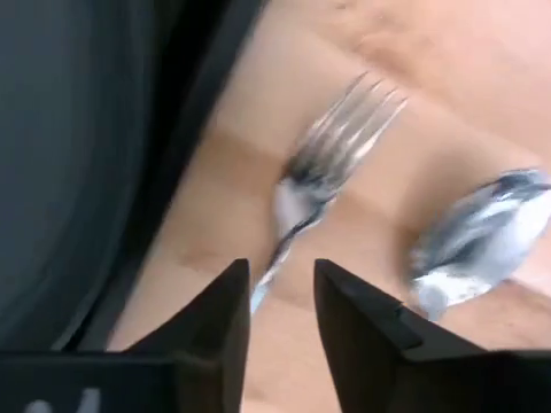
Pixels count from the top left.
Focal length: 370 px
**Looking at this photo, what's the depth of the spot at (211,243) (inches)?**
5.0 in

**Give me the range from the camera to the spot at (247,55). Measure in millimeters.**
115 mm

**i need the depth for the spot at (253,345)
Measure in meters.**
0.140 m

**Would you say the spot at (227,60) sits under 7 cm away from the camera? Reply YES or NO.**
NO

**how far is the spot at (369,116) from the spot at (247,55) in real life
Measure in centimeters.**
4.5 cm

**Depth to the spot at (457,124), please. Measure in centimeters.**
13.2 cm

